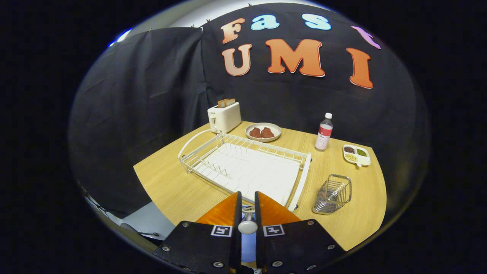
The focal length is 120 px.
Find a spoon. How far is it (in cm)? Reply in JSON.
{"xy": [336, 192], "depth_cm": 25.8}
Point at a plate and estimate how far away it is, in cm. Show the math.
Pixel: (277, 131)
Endpoints: (245, 132), (281, 132)
Size in pixels = 281 - 245 = 36 px
Actual size ~ 19.3 cm
Distance from the camera = focal length * actual size / size in pixels = 120 * 19.3 / 36 = 64.3 cm
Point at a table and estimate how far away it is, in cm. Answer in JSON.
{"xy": [182, 190], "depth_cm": 33.8}
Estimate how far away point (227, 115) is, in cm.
62.7
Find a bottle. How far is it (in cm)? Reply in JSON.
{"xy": [323, 133], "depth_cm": 44.4}
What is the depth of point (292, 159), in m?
0.444
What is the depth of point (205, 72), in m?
0.932
